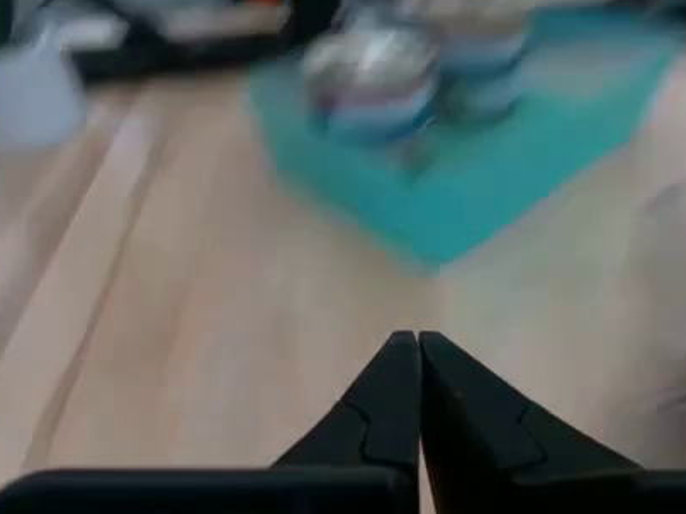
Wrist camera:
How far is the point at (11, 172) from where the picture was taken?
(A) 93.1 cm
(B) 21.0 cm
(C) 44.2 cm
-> (C) 44.2 cm
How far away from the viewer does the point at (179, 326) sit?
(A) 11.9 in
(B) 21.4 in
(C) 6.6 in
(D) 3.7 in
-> (A) 11.9 in
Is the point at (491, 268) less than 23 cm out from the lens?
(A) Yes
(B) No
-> (B) No
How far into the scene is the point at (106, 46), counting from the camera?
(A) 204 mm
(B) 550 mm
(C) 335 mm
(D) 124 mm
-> (B) 550 mm
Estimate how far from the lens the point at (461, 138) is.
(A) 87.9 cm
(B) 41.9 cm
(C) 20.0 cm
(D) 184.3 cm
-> (B) 41.9 cm
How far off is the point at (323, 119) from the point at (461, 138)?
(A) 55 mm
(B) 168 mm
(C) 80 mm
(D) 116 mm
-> (D) 116 mm
